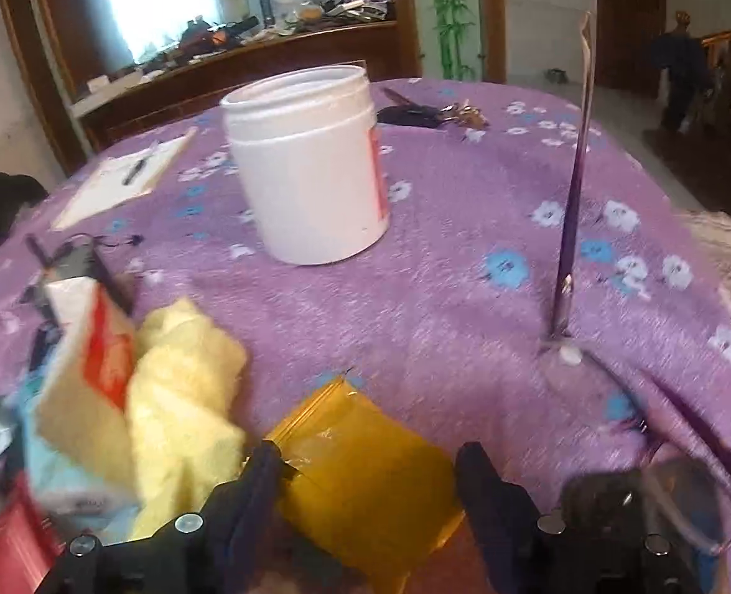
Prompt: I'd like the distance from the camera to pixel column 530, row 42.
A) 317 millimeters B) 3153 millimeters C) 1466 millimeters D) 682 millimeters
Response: B

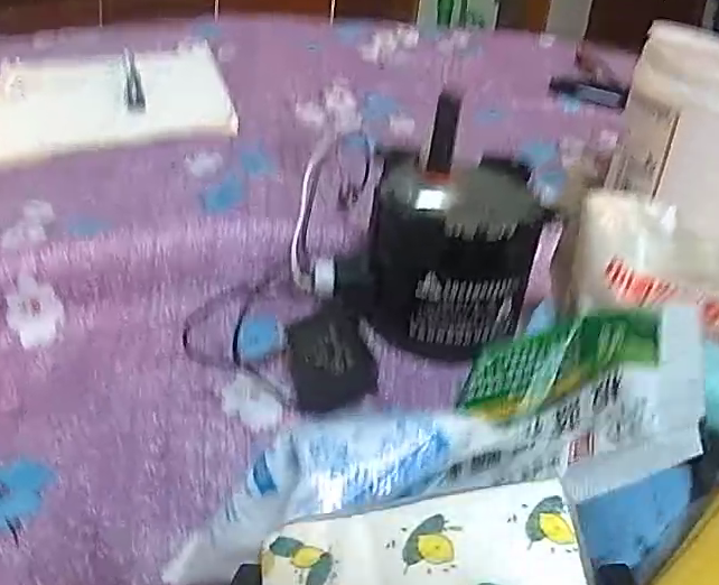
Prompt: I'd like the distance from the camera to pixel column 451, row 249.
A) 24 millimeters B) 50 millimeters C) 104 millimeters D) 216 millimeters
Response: D

